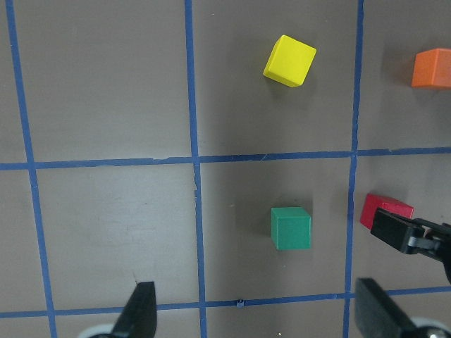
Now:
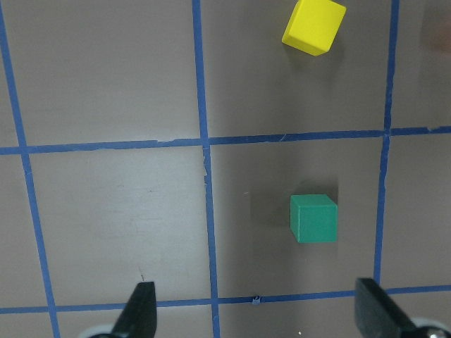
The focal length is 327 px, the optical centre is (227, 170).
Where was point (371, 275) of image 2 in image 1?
[343, 280]
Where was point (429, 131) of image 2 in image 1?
[390, 152]
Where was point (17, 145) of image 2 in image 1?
[25, 161]
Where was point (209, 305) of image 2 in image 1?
[197, 309]
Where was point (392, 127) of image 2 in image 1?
[358, 148]
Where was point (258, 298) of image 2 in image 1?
[242, 302]
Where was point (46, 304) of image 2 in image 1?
[46, 308]
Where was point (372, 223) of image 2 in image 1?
[343, 233]
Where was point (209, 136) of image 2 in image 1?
[199, 155]
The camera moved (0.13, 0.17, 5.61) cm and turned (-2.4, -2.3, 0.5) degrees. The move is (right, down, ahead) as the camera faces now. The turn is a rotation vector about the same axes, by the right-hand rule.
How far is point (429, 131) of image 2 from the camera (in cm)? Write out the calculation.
In image 1: (390, 152)
Lens distortion: small
Corrected for the turn = (390, 152) rotated by (2.4, 2.3, -0.5) degrees = (407, 136)
Parallax in x = 407 - 429 = -22 px
Pixels from centre = 407 - 227 = 180 px
Depth = (focal length * move right - pixels from centre * move ahead) / parallax = (327 * 0.13 - 180 * 5.61) / (-22) = (42.51 - 1009.8) / (-22) = -967.29 / (-22) = 44.0 cm
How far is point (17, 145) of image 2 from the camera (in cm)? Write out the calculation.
In image 1: (25, 161)
Lens distortion: small
Corrected for the turn = (25, 161) rotated by (2.4, 2.3, -0.5) degrees = (42, 149)
Parallax in x = 42 - 17 = 25 px
Pixels from centre = 42 - 227 = -185 px
Depth = (focal length * move right - pixels from centre * move ahead) / parallax = (327 * 0.13 - (-185) * 5.61) / 25 = (42.51 - (-1037.85)) / 25 = 1080.36 / 25 = 43.2 cm
